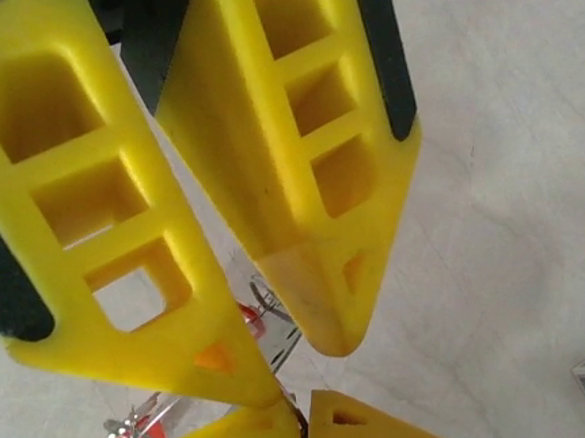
distance from camera to the spot at (356, 252) (inches) ... 3
distance between the spot at (16, 372) and the keys at (145, 437) (inches) ... 3
the keys at (145, 437) z distance from camera (inches) ... 11
distance camera to the spot at (388, 343) (inches) ... 13
depth order the spot at (72, 331) vs the spot at (410, 90) - farther ... spot at (410, 90)
measured depth of the spot at (16, 372) (inches) ... 11
range to the spot at (292, 35) (inches) ... 3
